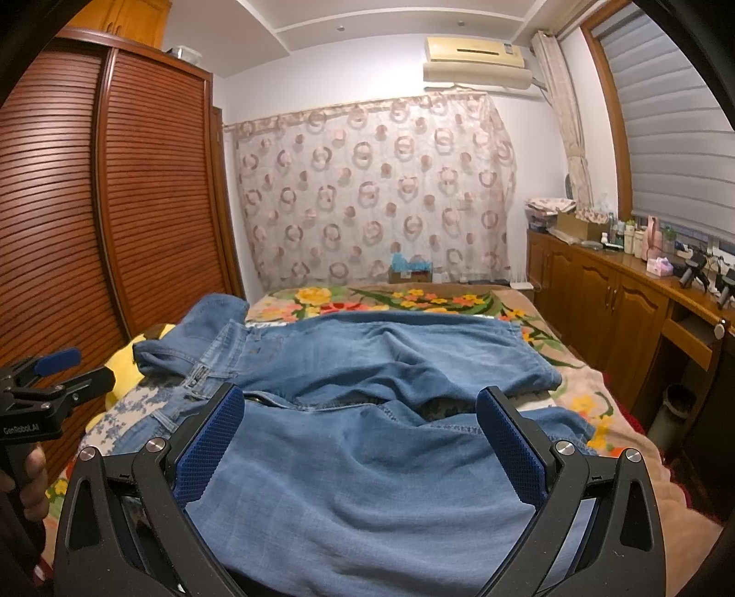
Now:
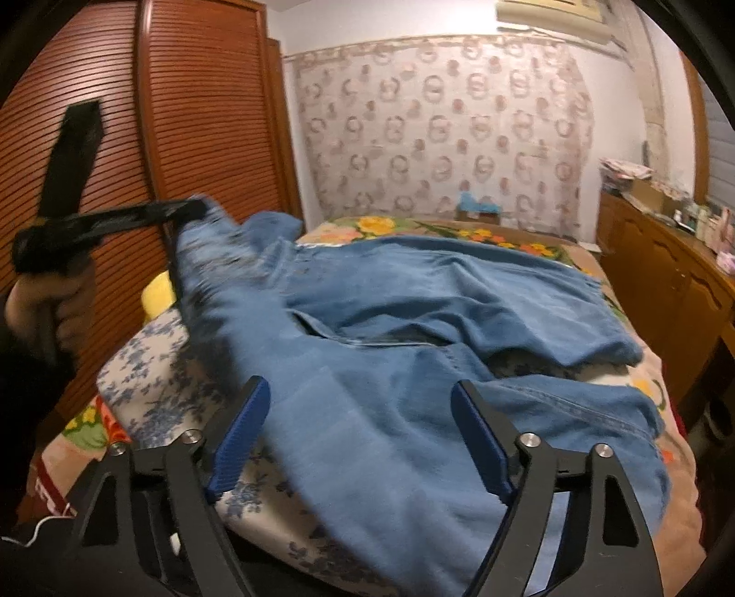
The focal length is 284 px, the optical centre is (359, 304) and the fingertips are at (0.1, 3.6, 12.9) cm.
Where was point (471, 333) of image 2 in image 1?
[403, 390]
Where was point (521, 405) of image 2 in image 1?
[449, 438]
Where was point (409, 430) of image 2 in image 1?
[365, 469]
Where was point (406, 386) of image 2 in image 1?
[356, 437]
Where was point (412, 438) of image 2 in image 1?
[368, 474]
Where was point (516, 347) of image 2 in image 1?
[440, 396]
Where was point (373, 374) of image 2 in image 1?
[328, 432]
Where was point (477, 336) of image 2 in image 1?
[408, 392]
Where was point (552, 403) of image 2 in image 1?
[476, 433]
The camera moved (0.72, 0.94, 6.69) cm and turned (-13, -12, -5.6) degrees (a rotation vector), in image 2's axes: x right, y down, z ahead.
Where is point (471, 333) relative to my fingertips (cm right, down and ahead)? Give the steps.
Same point in image 1: (403, 390)
Lens distortion: too large to triangulate
Estimated depth ≈ 25.4 cm
Right of the camera ≈ 10.6 cm
Down from the camera ≈ 2.7 cm
Offset = (right, down, depth) − fingertips = (10.6, 2.7, 25.4) − (0.1, 3.6, 12.9) = (10.5, -0.9, 12.5) cm
Would closing now pinch that exact spot? no
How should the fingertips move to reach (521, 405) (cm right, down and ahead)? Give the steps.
Same point in image 1: (449, 438)
Lens distortion: too large to triangulate
Estimated depth ≈ 18.1 cm
Right of the camera ≈ 12.3 cm
Down from the camera ≈ 7.7 cm
Offset = (right, down, depth) − fingertips = (12.3, 7.7, 18.1) − (0.1, 3.6, 12.9) = (12.2, 4.1, 5.2) cm
Would closing now pinch that exact spot? no
